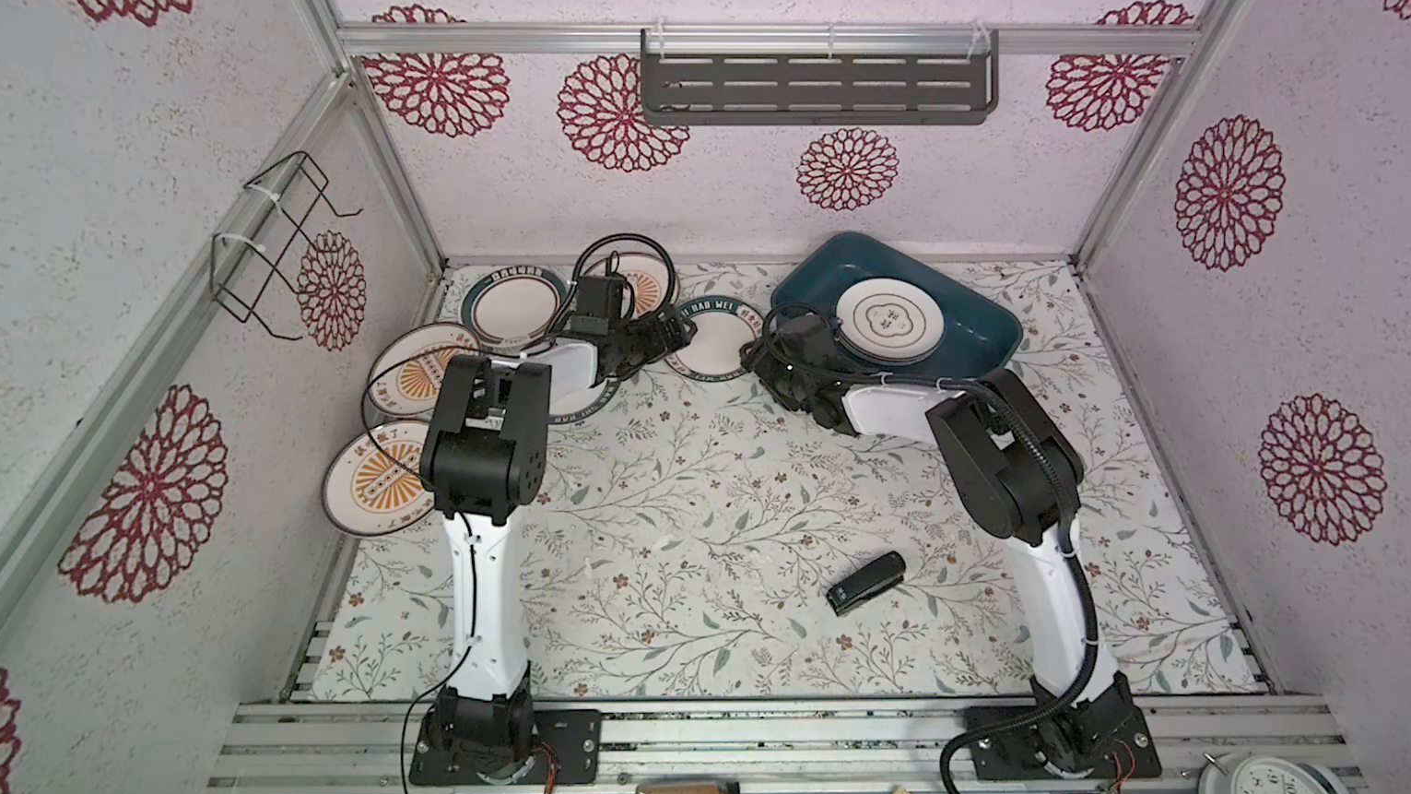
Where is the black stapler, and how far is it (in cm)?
(893, 564), 84.9 cm
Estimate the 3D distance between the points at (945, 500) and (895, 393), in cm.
31.3
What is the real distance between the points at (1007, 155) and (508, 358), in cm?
88.5
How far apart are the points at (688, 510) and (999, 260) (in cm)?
73.9
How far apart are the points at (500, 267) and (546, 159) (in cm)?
22.1
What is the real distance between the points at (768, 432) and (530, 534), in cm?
36.0
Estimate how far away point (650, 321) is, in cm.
98.4
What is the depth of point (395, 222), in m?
1.178
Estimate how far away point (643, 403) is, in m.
1.051
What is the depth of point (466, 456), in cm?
59.4
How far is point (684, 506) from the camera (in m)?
0.943
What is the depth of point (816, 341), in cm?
84.7
